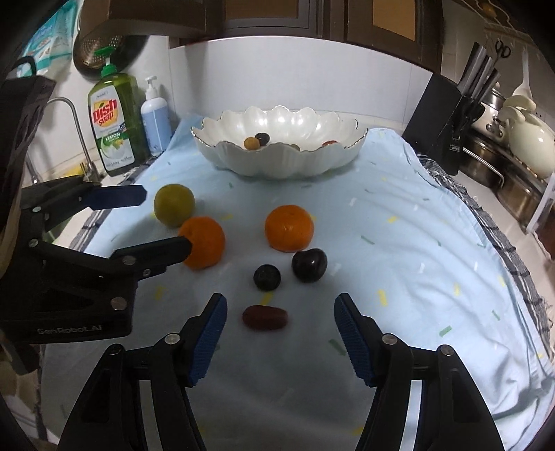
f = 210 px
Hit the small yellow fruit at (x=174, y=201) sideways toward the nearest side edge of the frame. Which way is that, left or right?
Left
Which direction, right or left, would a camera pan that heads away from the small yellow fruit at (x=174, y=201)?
Right
